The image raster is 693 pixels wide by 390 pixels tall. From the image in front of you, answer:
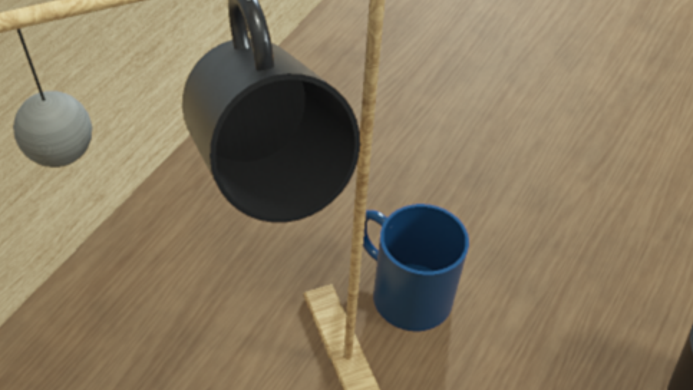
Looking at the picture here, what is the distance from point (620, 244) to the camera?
842 millimetres

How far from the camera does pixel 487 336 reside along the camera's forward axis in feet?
2.511

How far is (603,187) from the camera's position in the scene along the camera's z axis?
0.891 metres

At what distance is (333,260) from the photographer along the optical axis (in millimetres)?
815

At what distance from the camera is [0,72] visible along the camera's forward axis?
1984 mm

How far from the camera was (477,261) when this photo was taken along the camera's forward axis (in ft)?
2.693

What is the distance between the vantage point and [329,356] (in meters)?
0.737

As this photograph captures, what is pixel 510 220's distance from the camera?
85.7 centimetres

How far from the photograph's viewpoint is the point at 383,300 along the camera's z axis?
752mm
